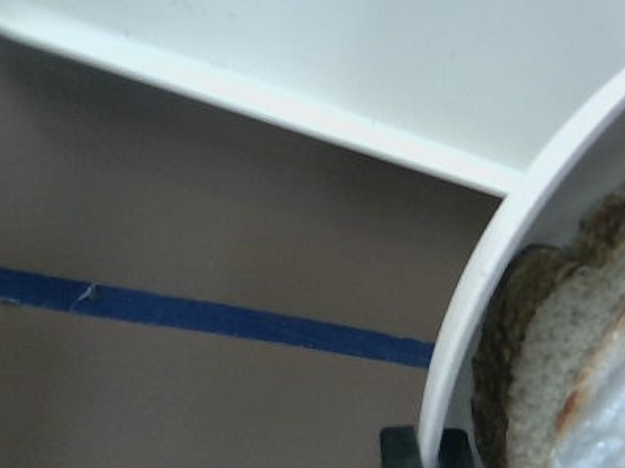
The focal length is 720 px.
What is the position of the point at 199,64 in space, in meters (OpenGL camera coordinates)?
(-0.032, 0.048, -0.207)

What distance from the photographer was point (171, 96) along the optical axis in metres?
0.208

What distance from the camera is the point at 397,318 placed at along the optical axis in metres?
0.248

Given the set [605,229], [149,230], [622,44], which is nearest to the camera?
[605,229]

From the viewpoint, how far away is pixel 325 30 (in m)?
0.215

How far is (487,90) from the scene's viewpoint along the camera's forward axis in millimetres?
235

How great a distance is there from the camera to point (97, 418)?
0.228m

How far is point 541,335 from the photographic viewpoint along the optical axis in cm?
15.4

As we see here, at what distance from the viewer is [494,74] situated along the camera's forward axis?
0.767 feet

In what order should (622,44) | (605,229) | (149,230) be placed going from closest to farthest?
(605,229) → (149,230) → (622,44)

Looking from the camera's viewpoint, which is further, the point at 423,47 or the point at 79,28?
the point at 423,47

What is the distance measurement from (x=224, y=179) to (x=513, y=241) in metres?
0.109

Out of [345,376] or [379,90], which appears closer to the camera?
[379,90]

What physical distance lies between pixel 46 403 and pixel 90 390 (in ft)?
0.041

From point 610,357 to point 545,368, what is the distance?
14 millimetres

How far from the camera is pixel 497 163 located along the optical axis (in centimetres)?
24.3

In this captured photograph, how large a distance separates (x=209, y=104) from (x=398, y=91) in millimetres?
59

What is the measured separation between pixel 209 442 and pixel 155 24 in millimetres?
132

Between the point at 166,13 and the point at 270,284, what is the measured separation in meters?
0.087

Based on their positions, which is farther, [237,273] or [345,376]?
[345,376]

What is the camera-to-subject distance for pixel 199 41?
20.6cm

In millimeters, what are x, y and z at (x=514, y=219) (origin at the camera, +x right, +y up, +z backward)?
(38, 3, -133)

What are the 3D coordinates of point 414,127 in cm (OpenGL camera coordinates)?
(3.3, 3.4, -23.1)
